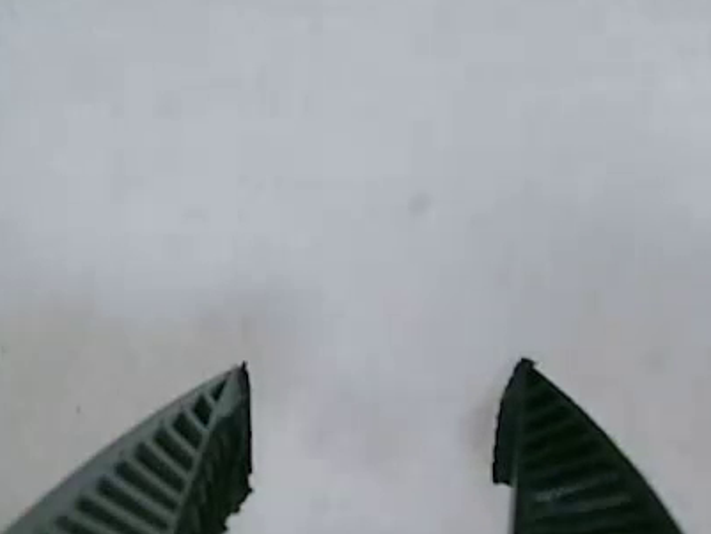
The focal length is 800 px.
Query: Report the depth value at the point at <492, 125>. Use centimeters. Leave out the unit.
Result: 23
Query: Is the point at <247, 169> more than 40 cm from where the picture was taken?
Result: No.
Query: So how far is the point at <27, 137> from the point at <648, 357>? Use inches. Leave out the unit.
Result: 7
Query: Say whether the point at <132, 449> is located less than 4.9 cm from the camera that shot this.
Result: No.
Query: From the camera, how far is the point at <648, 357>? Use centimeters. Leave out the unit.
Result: 21
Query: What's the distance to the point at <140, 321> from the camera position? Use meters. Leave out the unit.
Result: 0.19
